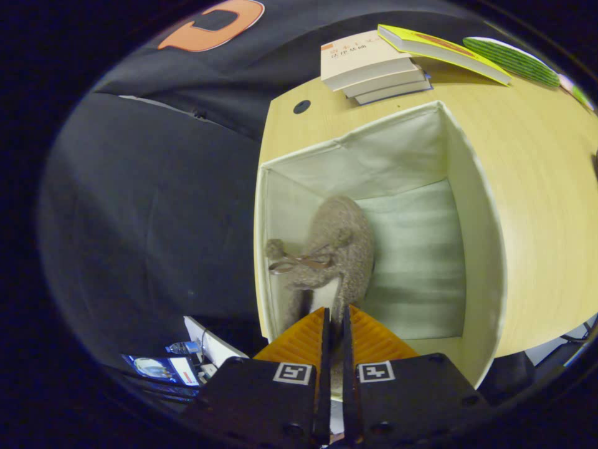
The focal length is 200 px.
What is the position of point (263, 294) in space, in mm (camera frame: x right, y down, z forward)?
(-37, 76, 186)

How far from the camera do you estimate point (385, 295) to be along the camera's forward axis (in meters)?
0.252

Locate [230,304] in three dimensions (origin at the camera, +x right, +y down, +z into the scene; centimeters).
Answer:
(-34.2, 42.8, 87.5)

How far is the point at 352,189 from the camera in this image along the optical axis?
10.27 inches

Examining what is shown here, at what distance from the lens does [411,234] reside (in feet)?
0.806

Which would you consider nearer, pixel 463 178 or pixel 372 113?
pixel 463 178

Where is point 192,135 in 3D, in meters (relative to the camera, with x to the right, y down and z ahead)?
(-0.450, -0.411, 0.675)

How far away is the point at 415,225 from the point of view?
244 mm

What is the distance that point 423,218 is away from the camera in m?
0.238

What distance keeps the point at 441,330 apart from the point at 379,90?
47.6 centimetres

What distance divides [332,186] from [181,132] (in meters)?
0.748

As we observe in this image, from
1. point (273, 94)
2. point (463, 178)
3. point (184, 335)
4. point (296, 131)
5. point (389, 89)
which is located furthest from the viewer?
point (184, 335)

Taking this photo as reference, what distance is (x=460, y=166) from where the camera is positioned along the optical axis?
13.1cm

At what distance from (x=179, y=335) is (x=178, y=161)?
0.868m

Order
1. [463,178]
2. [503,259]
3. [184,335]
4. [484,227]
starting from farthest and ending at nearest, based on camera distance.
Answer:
[184,335] > [463,178] > [484,227] > [503,259]

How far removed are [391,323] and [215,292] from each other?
0.816 meters

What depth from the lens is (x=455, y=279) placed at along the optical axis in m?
0.192

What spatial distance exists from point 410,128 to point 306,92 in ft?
1.720

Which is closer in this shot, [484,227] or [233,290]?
[484,227]

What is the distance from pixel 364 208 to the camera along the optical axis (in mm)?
298

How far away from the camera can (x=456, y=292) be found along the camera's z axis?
0.612 ft

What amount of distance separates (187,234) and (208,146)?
1.351 feet

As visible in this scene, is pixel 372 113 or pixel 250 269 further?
pixel 250 269
